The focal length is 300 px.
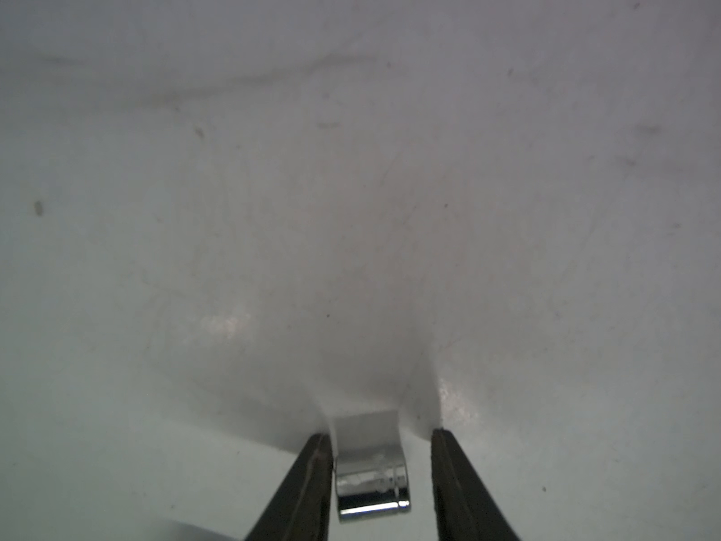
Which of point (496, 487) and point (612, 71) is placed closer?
point (612, 71)

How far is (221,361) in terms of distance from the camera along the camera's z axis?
0.279 feet

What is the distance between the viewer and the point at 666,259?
81 mm

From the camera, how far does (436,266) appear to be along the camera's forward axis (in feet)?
0.260

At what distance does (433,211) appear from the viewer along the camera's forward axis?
2.92 inches

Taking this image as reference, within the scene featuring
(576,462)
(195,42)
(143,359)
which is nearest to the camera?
(195,42)

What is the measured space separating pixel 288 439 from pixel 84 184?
8.2 cm

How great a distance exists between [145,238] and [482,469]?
0.399ft

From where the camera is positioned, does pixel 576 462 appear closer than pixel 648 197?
No

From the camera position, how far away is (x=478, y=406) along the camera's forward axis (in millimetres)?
96

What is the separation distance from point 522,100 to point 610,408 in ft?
0.315

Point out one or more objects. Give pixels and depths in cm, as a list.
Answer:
- small chrome socket (371, 483): 9.3 cm

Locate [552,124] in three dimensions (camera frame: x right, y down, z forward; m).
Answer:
(0.044, -0.032, 0.069)

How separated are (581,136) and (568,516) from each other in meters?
0.130

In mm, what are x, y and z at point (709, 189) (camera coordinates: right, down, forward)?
(90, -20, 75)

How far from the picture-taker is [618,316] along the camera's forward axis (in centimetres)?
8.6

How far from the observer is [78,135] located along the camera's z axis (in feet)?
0.213

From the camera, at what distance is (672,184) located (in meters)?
0.074
